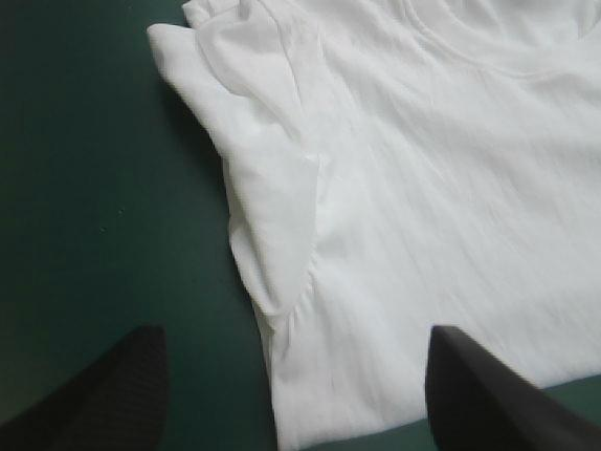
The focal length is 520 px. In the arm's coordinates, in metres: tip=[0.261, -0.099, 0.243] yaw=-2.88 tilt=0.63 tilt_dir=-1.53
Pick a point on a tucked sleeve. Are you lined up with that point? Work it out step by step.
Tucked sleeve: at (269, 199)
Spot straight below the gripper: (254, 361)
Offset right in the picture ≈ 0.008 m
Offset up in the picture ≈ 0.087 m
Picture right, in the arm's axes = (cos(yaw), sin(yaw)) = (cos(-2.88), sin(-2.88)) = (-0.966, -0.259)
Picture up, in the arm's axes = (-sin(yaw), cos(yaw)) = (0.259, -0.966)
Move = offset right * picture right + offset up * picture up = 0.008 * (-0.966, -0.259) + 0.087 * (0.259, -0.966) = (0.015, -0.086) m
New position = tip + move = (0.261, -0.099) + (0.015, -0.086) = (0.276, -0.185) m
Distance to move = sqrt(0.015^2 + (-0.086)^2) = 0.087 m
Lined up (within 0.02 m)? 0.087 >= 0.02, so no
